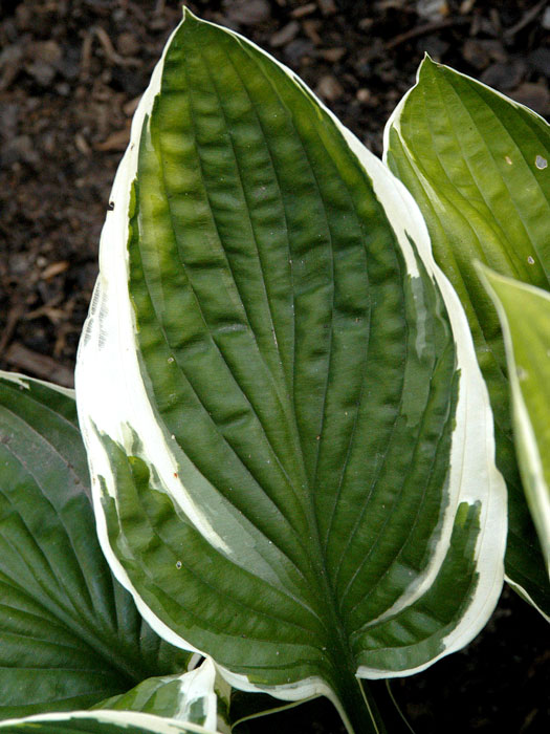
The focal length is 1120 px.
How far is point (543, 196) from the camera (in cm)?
19.3
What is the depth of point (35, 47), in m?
0.327
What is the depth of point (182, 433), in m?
0.182
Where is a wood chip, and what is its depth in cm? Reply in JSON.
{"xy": [39, 365], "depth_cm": 30.8}
